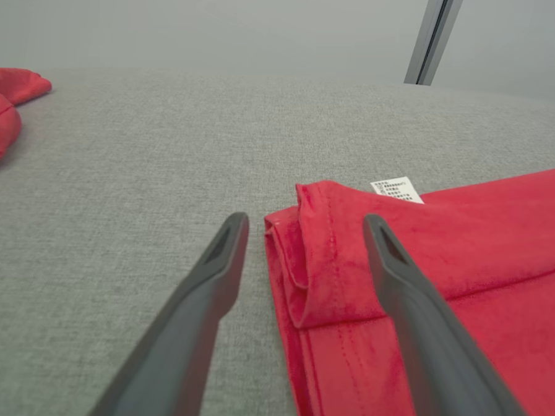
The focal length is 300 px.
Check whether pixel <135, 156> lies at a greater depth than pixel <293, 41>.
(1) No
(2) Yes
(1)
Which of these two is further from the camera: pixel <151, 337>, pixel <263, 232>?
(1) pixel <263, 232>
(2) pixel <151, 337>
(1)
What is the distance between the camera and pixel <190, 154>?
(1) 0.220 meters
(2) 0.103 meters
(1)
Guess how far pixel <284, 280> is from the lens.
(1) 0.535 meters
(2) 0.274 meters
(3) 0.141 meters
(3)
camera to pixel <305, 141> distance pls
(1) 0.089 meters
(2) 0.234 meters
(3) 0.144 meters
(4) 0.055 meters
(2)
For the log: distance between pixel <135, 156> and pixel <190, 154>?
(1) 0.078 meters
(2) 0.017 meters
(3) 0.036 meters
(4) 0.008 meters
(3)
